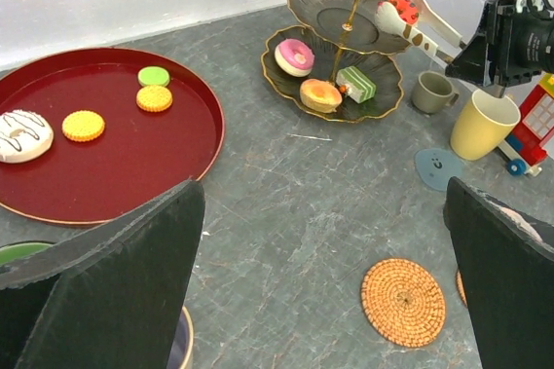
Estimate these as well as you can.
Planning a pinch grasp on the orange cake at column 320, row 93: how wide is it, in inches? 2.6
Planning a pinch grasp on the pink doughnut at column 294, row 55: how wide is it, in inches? 2.7
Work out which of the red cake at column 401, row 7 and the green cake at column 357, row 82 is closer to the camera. red cake
